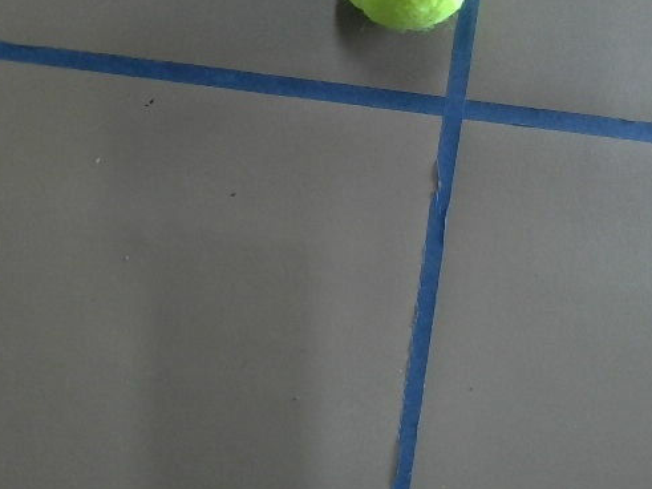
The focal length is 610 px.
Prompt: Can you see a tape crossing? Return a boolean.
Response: true

